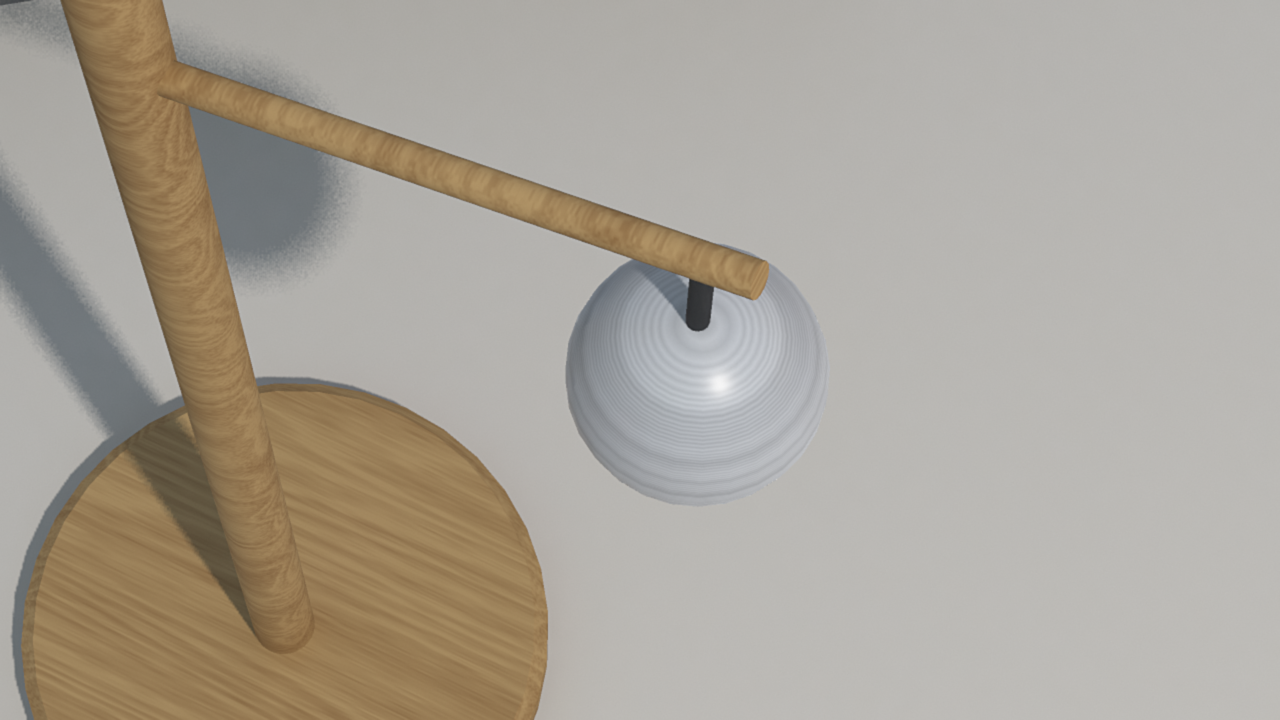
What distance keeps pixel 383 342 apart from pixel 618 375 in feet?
1.037

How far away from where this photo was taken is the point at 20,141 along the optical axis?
78.4 cm

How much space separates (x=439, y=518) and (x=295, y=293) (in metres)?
0.071

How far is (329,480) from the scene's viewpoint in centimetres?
74.0

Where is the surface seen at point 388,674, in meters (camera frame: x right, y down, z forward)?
(-0.055, 0.069, 0.724)

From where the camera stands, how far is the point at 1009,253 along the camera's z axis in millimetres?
779

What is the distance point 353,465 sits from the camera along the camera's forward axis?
741mm

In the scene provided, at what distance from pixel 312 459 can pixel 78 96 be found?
11.4 cm

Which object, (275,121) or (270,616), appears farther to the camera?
(270,616)

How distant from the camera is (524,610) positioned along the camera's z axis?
73.0 cm

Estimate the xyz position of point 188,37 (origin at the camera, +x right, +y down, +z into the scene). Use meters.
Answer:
(-0.108, -0.077, 0.794)

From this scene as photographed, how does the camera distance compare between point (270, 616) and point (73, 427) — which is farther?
point (73, 427)

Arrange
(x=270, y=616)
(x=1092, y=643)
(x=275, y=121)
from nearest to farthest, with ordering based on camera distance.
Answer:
(x=275, y=121) → (x=270, y=616) → (x=1092, y=643)

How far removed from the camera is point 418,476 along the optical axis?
741 mm

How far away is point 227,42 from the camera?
794mm

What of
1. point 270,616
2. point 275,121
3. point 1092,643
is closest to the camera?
point 275,121

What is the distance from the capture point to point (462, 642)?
72.7 cm

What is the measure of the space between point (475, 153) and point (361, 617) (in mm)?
122

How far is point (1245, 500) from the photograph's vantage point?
2.486 feet

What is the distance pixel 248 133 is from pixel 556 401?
3.93 inches

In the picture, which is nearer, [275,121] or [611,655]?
[275,121]

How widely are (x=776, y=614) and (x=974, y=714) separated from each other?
0.162 ft

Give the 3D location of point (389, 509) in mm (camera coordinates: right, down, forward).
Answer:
(-56, 33, 738)
